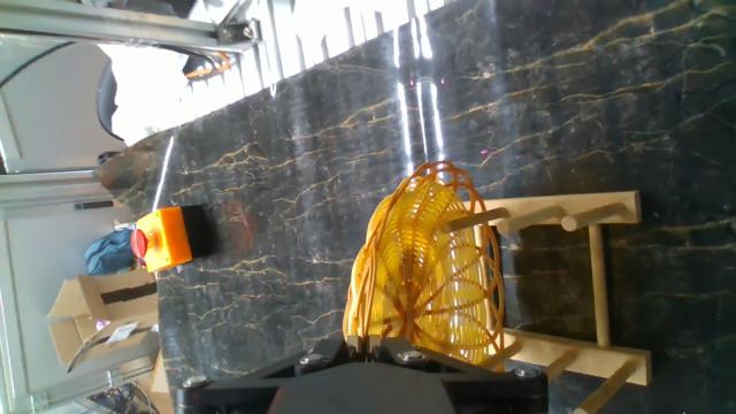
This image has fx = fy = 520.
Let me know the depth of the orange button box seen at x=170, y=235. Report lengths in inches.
About 28.0 in from the camera.
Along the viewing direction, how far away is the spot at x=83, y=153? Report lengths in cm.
Somewhere near 177.5 cm.
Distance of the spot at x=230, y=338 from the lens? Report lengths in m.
That's 0.743 m.
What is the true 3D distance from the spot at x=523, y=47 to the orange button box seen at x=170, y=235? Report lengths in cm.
Approximately 52.3 cm.
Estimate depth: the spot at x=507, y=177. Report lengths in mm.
Maybe 433 mm.
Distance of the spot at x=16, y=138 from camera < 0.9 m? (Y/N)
N.
